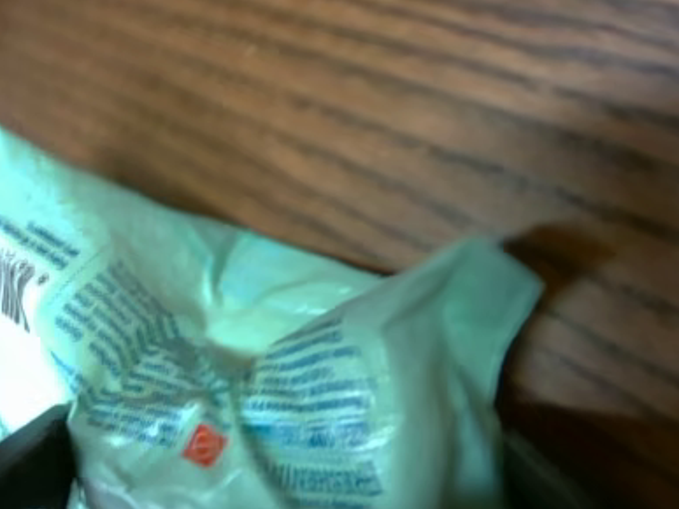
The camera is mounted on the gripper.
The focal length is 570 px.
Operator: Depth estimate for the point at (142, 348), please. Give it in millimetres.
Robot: 94
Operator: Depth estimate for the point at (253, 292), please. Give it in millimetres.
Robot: 110
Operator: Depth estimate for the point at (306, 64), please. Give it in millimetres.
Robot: 116
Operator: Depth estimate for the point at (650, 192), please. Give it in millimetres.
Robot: 93
